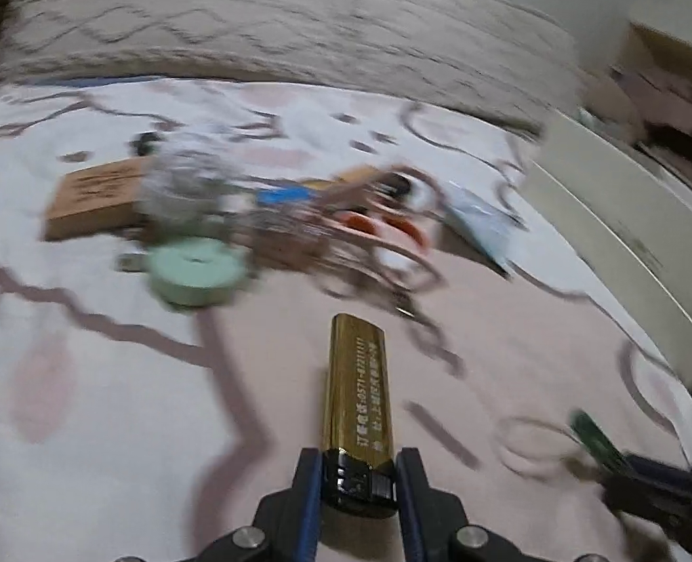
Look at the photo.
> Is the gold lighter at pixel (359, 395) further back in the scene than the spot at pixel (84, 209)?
No.
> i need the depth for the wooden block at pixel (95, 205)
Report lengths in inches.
Roughly 7.8 inches.
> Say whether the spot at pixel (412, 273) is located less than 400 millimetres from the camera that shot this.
Yes.
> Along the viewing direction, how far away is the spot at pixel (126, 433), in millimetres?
Looks like 115 millimetres.
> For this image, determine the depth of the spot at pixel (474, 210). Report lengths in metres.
0.311 metres or so.
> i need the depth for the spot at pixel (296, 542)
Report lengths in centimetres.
Estimated at 6.8 centimetres.
